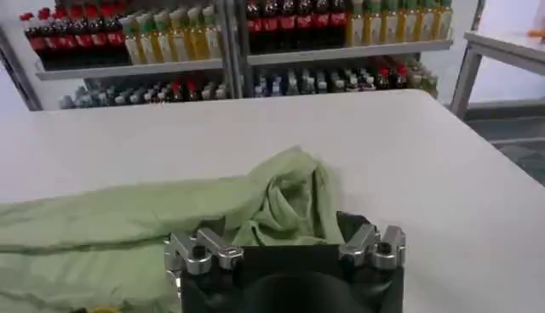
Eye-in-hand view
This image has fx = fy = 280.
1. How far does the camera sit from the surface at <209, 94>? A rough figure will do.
135 cm
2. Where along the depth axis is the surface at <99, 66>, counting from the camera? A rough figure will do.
129 cm
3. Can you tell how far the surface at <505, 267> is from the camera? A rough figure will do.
23 cm
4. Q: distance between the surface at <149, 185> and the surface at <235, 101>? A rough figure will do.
30 cm
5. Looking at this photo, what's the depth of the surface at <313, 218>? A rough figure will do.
29 cm
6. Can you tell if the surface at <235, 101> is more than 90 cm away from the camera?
No
